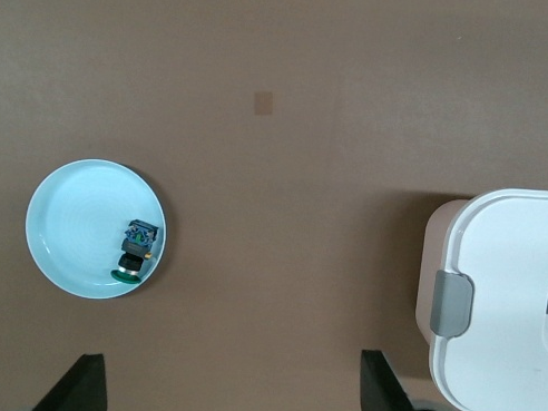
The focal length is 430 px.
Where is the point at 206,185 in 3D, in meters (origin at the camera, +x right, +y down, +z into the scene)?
(-0.090, -0.027, 0.573)

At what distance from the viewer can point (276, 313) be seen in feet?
1.95

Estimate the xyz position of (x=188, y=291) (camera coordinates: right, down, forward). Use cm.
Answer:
(-11.6, 11.7, 58.9)

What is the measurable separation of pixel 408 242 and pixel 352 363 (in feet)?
0.60

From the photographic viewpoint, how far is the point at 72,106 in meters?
0.56

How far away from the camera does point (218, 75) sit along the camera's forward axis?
1.831ft

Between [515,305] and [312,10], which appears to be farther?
[312,10]

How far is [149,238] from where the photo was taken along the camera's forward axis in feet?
1.81

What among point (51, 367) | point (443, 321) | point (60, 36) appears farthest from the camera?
point (51, 367)

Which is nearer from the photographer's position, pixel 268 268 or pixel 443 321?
pixel 443 321

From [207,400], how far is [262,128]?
1.260 feet

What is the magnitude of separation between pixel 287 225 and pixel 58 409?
18.58 inches

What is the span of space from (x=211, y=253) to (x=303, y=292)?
0.14m

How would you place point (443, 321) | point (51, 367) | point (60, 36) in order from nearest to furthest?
1. point (443, 321)
2. point (60, 36)
3. point (51, 367)

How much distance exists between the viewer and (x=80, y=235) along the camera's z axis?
57.6 centimetres

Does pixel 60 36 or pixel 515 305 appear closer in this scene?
pixel 515 305

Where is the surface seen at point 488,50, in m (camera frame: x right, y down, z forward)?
(0.278, -0.201, 0.558)

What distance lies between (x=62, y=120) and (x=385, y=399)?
1.860 feet

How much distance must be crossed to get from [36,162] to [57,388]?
525 mm

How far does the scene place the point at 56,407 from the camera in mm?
115

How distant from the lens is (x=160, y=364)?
59.9cm

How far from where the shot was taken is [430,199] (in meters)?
0.58

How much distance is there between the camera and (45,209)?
1.864 feet
